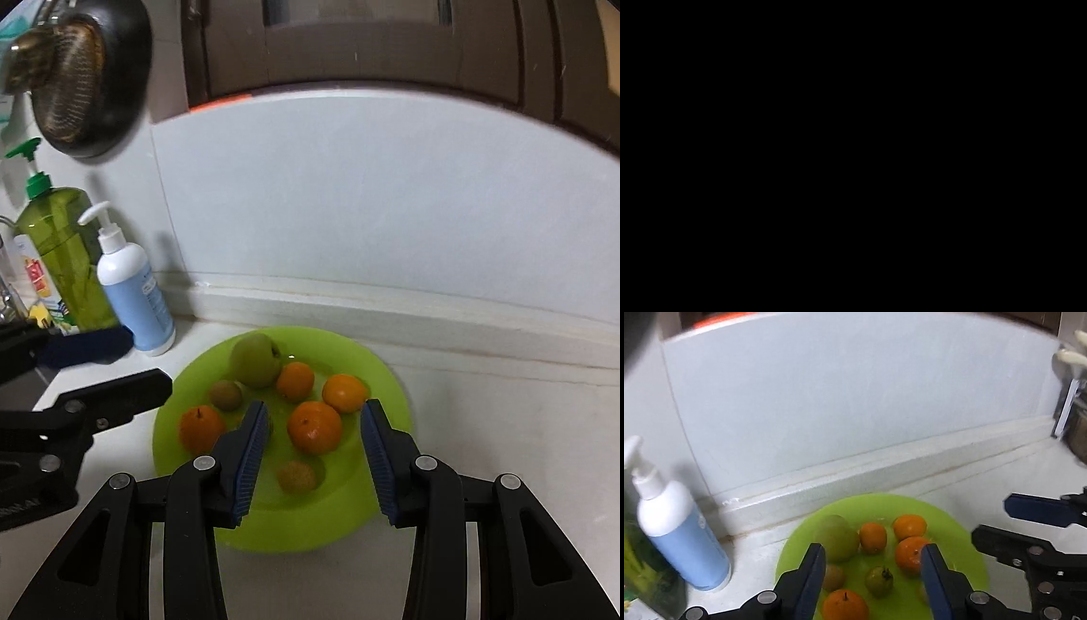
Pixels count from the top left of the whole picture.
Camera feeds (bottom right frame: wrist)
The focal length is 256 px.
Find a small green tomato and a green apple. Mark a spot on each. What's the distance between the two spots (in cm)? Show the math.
Small green tomato: at (879, 581), depth ~ 23.1 cm
Green apple: at (836, 537), depth ~ 24.8 cm
Difference in the image plane ~ 5.7 cm
Depth difference = 24.8 - 23.1 = 1.7 cm
Distance = sqrt(difference in the image plane**2 + depth difference**2) = sqrt(5.7**2 + 1.7**2) = 5.9 cm
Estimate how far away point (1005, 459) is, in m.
0.442
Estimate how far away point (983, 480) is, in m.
0.391
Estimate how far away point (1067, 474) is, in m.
0.414
